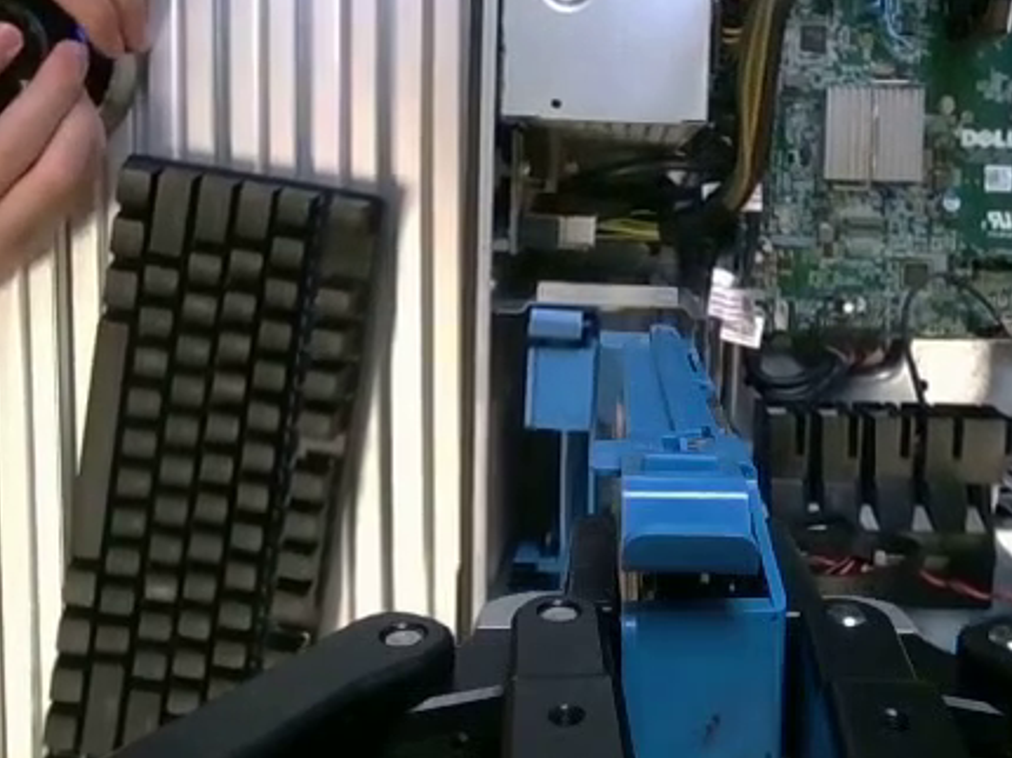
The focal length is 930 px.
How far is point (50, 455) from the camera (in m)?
0.47
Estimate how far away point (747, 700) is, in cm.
11.5
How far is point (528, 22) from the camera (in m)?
0.28
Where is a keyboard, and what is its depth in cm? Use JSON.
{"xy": [212, 436], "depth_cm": 42.8}
